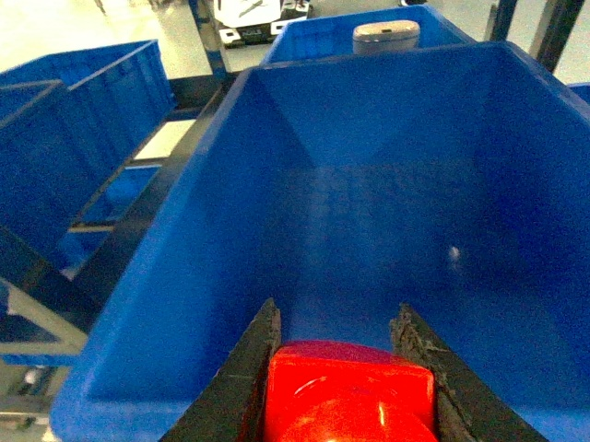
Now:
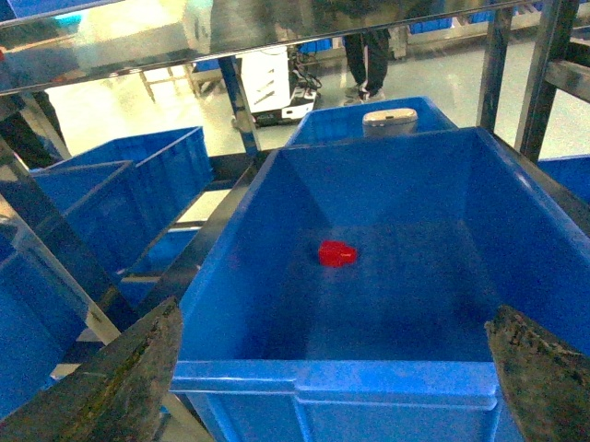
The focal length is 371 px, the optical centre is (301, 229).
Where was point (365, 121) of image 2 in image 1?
[356, 35]
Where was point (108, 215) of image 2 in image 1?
[33, 153]
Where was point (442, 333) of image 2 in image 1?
[453, 301]
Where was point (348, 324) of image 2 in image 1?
[339, 289]
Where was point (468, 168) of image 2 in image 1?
[486, 95]
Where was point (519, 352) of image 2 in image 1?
on the gripper
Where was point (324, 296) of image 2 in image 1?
[310, 253]
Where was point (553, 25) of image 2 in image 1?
out of view
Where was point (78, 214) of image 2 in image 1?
out of view
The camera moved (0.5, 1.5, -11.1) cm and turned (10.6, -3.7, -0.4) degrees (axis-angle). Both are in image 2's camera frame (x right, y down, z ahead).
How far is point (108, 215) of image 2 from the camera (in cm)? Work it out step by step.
Match in image 1: (33, 153)
Lens distortion: small
Corrected for the turn = (33, 153) rotated by (-10.6, 3.7, 0.4) degrees = (73, 223)
Shift in x = 73 − 108 = -35 px
Pixels from centre = 73 − 301 = -228 px
Depth = (focal length × move right − pixels from centre × move ahead) / shift = (371 × 0.5 − (-228) × (-11.1)) / (-35) = (185.5 − 2530.8) / (-35) = -2345.3 / (-35) = 67.0 cm
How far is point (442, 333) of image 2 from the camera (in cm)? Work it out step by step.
Match in image 1: (453, 301)
Lens distortion: small
Corrected for the turn = (453, 301) rotated by (-10.6, 3.7, 0.4) degrees = (491, 381)
Shift in x = 491 − 442 = 49 px
Pixels from centre = 491 − 301 = 190 px
Depth = (focal length × move right − pixels from centre × move ahead) / shift = (371 × 0.5 − 190 × (-11.1)) / 49 = (185.5 − (-2109)) / 49 = 2294.5 / 49 = 46.8 cm
